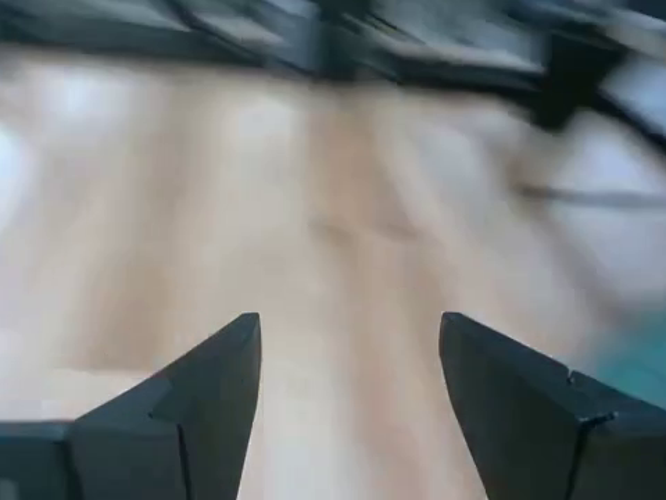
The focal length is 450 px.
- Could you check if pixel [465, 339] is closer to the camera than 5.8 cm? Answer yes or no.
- No.
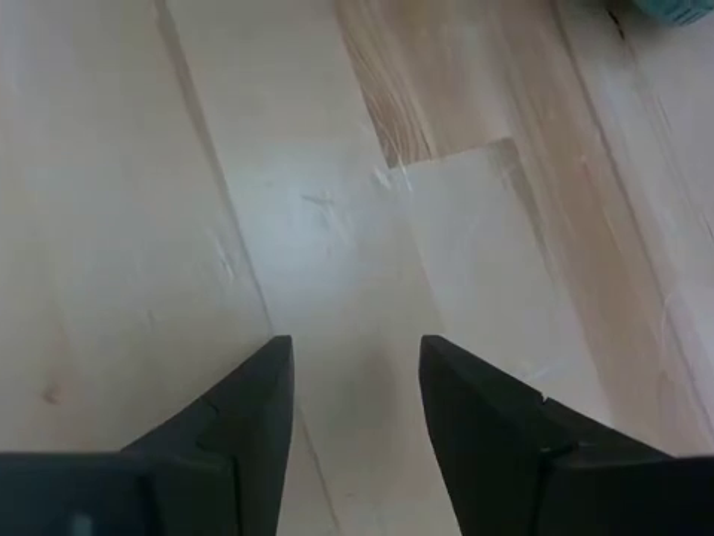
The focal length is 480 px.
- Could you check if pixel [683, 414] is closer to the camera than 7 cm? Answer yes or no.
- No.
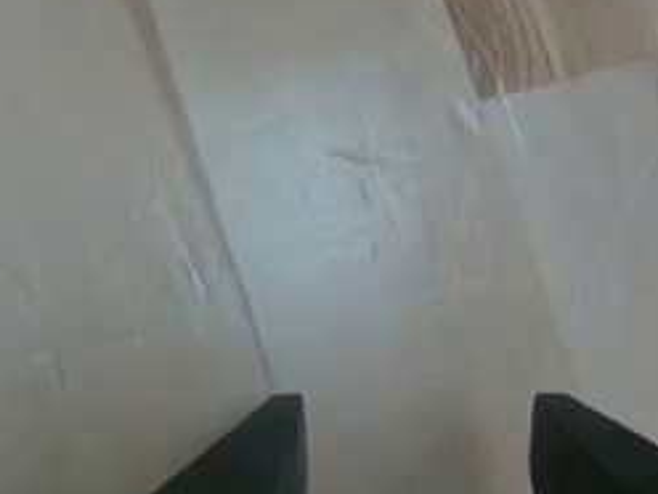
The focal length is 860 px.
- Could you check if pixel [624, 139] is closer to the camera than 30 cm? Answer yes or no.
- Yes.
